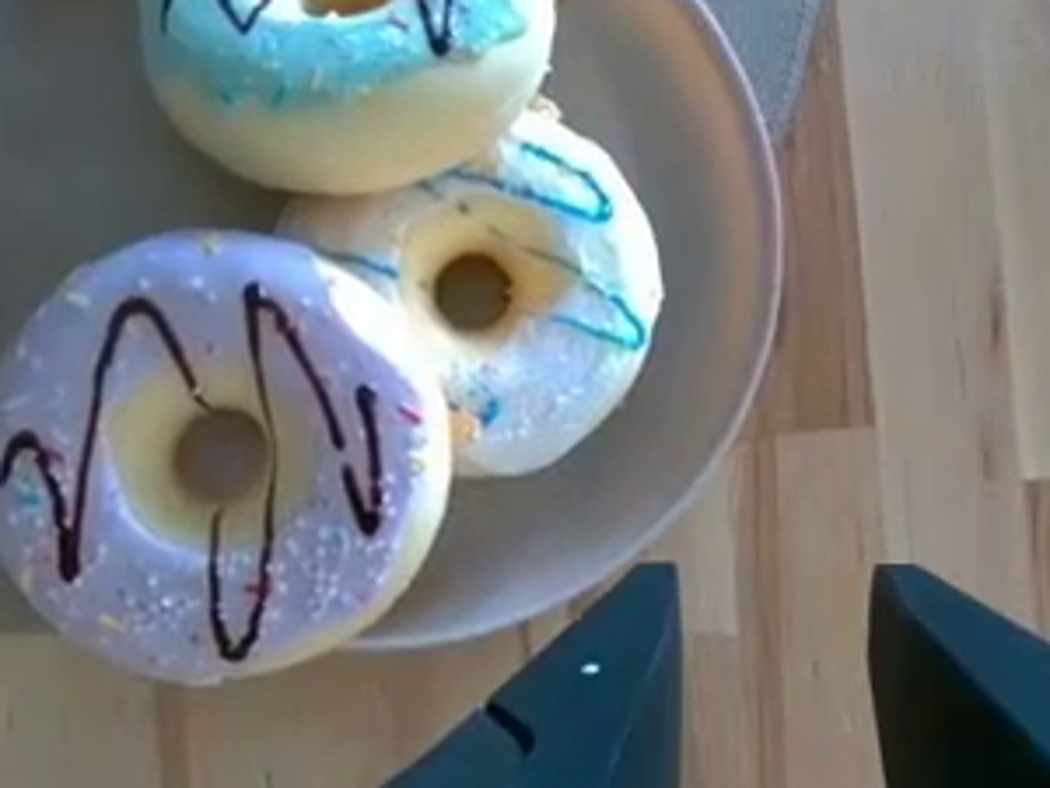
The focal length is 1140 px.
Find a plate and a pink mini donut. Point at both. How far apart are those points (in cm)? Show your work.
Plate: at (54, 169), depth ~ 24.6 cm
Pink mini donut: at (218, 450), depth ~ 21.1 cm
Difference in the image plane ~ 7.8 cm
Depth difference = 24.6 - 21.1 = 3.5 cm
Distance = sqrt(difference in the image plane**2 + depth difference**2) = sqrt(7.8**2 + 3.5**2) = 8.5 cm
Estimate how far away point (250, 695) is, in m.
0.258
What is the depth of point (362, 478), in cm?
20.9
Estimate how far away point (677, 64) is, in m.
0.290
